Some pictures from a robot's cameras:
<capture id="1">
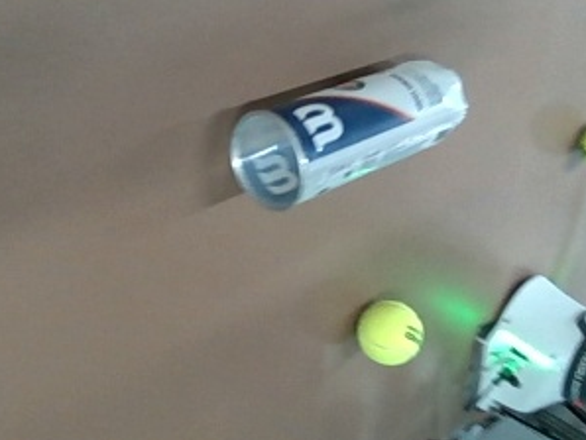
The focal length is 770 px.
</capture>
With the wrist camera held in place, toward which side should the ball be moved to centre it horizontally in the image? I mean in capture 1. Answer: left
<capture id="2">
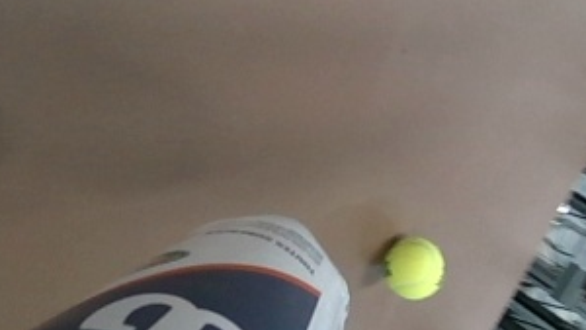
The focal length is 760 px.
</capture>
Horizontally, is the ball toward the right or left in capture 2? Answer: right
